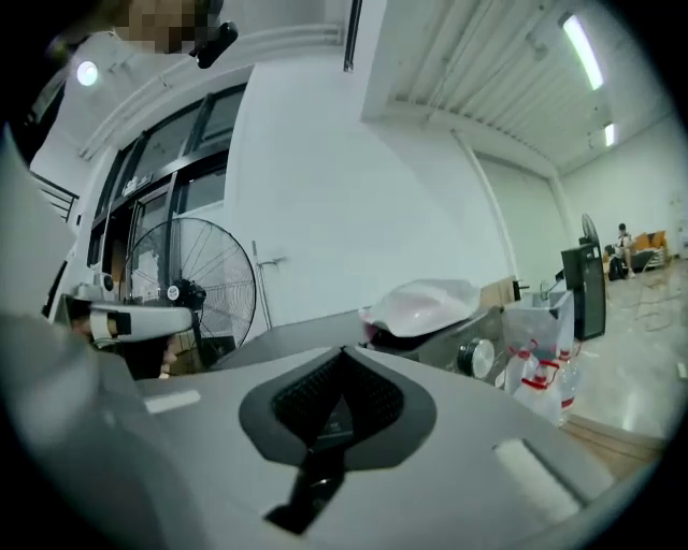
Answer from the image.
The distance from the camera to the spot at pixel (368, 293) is 97.0cm.
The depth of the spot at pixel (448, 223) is 110.5cm.
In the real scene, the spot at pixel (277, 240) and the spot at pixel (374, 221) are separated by 63.0cm, point to point.
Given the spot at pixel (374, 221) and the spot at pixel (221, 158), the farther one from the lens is the spot at pixel (221, 158).
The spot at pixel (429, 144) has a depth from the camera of 121.5cm.
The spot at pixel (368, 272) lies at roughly 98.7cm from the camera.
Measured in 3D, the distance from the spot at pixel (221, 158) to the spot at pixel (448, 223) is 229.3cm.
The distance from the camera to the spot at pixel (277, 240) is 95.8cm.
